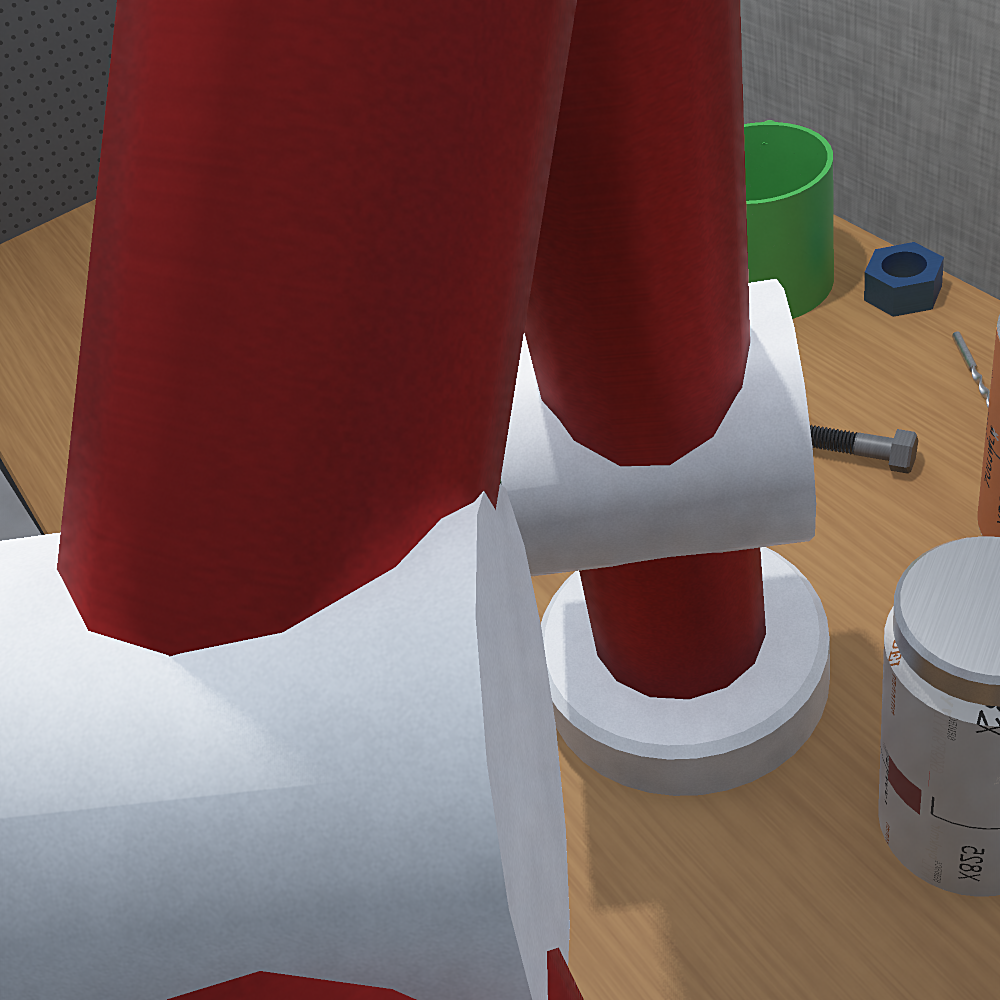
Distance (the nut at (903, 279), the surface at (928, 898)): 14 inches
depth reading for the bolt at (870, 445): 25 inches
the surface at (819, 517) z-depth: 25 inches
camera depth of the nut at (903, 279): 28 inches
closer to viewer the surface at (960, 165) vs the surface at (940, 281): the surface at (940, 281)
